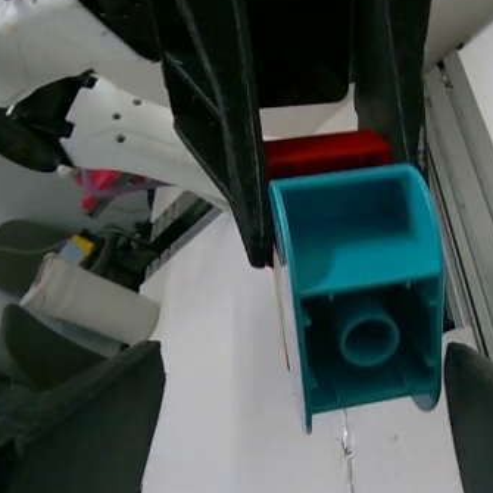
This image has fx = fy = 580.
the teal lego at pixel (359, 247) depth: 5 in
